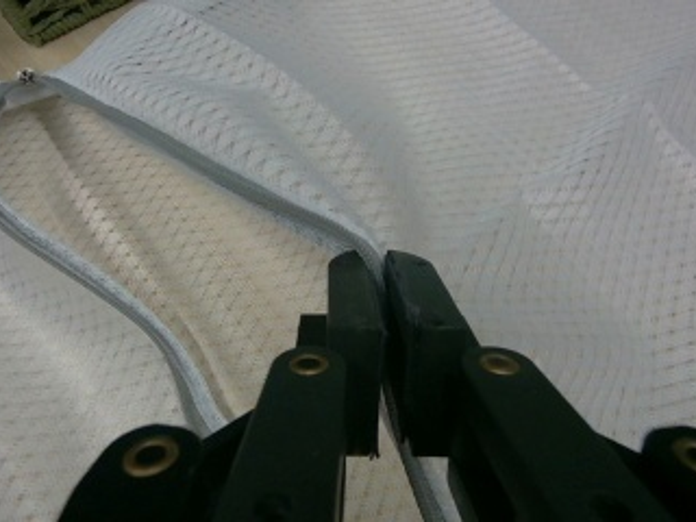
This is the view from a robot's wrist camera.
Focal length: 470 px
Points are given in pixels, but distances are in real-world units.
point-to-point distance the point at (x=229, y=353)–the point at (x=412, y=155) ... 11.5 centimeters
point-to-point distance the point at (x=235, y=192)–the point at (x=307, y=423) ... 13.8 centimeters
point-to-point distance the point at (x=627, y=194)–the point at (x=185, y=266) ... 19.2 centimeters
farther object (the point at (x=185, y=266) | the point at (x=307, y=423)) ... the point at (x=185, y=266)
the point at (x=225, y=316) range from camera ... 17.7 centimeters
